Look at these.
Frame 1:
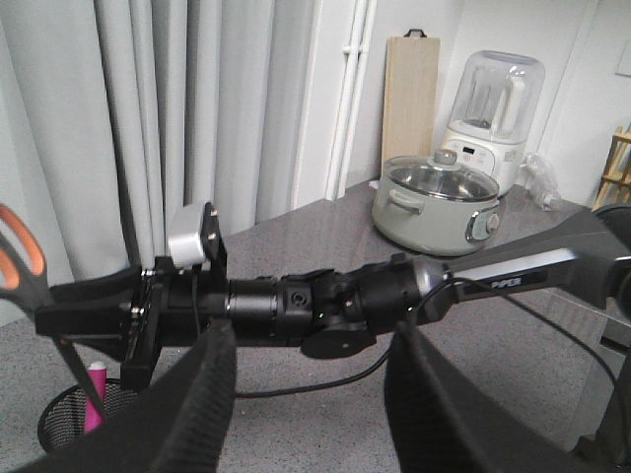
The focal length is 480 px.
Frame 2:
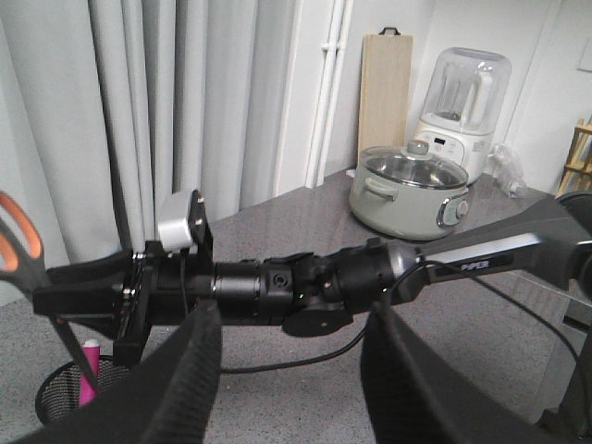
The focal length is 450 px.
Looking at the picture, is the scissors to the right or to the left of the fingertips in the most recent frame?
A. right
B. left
B
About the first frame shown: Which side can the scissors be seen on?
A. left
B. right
A
